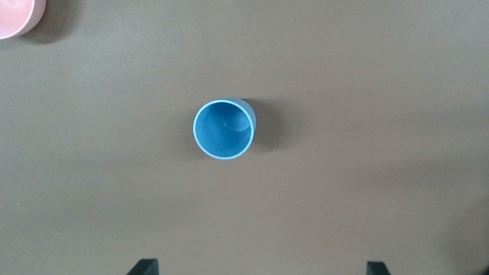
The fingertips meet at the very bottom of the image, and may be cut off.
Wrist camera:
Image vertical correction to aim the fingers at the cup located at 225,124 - Up
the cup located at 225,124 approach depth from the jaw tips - 16.0 inches
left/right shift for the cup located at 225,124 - Left 3.4 inches
